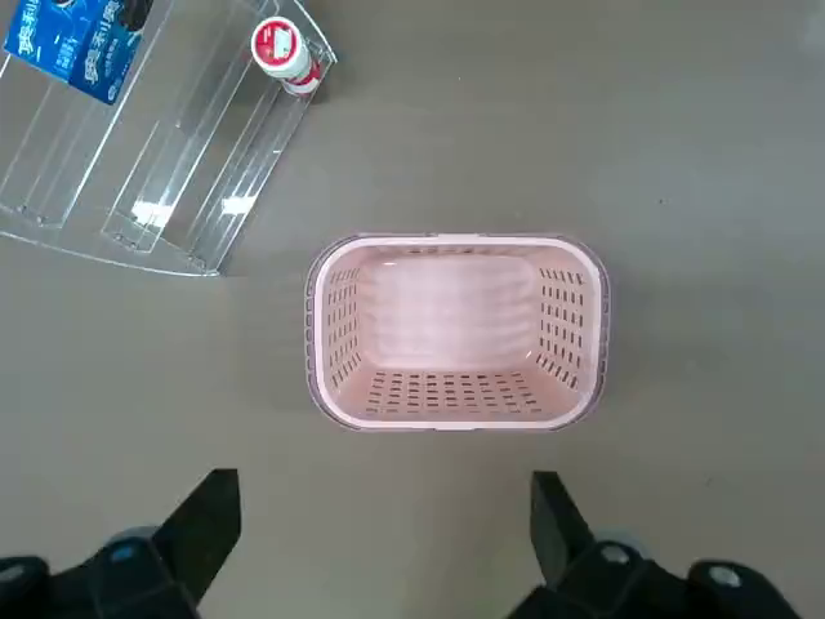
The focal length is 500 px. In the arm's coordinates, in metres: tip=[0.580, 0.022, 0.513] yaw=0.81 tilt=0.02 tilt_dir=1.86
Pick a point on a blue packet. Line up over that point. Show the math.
Blue packet: pixel (84, 41)
Where the gripper would land: (412, 311)
Gap right in the image ≈ -0.247 m
Gap up in the image ≈ 0.235 m
Image right, in the arm's axes = (cos(yaw), sin(yaw)) = (cos(0.81), sin(0.81)) = (0.689, 0.724)
Image up, in the arm's axes = (-sin(yaw), cos(yaw)) = (-0.724, 0.689)
Move = gap right × image right + gap up × image up = -0.247 × (0.689, 0.724) + 0.235 × (-0.724, 0.689) = (-0.340, -0.017) m
New position = tip + move = (0.580, 0.022) + (-0.340, -0.017) = (0.240, 0.005) m
Distance to move = √((-0.340)² + (-0.017)²) = 0.340 m
Lined up already (within 0.02 m)? 0.340 ≥ 0.02, so no
